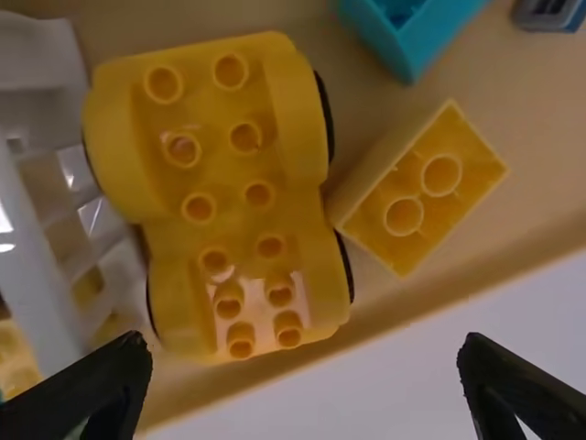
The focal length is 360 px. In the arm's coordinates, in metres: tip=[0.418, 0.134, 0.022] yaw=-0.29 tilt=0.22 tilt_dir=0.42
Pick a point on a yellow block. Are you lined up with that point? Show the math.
Yellow block: at (419, 189)
Going straight down, the gripper lands at: (294, 321)
Error right in the image ≈ 0.039 m
Error up in the image ≈ 0.039 m
Image right, in the arm's axes = (cos(yaw), sin(yaw)) = (cos(-0.29), sin(-0.29)) = (0.958, -0.286)
Image up, in the arm's axes = (-sin(yaw), cos(yaw)) = (0.286, 0.958)
Move = error right · image right + error up · image up = 0.039 · (0.958, -0.286) + 0.039 · (0.286, 0.958) = (0.049, 0.026) m
Goal = tip + move = (0.418, 0.134) + (0.049, 0.026) = (0.467, 0.160) m
Length of the move = √(0.049² + 0.026²) = 0.055 m
Lined up (within 0.02 m)? 0.055 ≥ 0.02, so no
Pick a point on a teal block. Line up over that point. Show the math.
Teal block: at (408, 31)
Going straight down, the gripper lands at: (294, 321)
Error right in the image ≈ 0.032 m
Error up in the image ≈ 0.081 m
Image right, in the arm's axes = (cos(yaw), sin(yaw)) = (cos(-0.29), sin(-0.29)) = (0.958, -0.286)
Image up, in the arm's axes = (-sin(yaw), cos(yaw)) = (0.286, 0.958)
Move = error right · image right + error up · image up = 0.032 · (0.958, -0.286) + 0.081 · (0.286, 0.958) = (0.054, 0.068) m
Goal = tip + move = (0.418, 0.134) + (0.054, 0.068) = (0.472, 0.202) m
Length of the move = √(0.054² + 0.068²) = 0.087 m
Lined up already (within 0.02 m)? 0.087 ≥ 0.02, so no
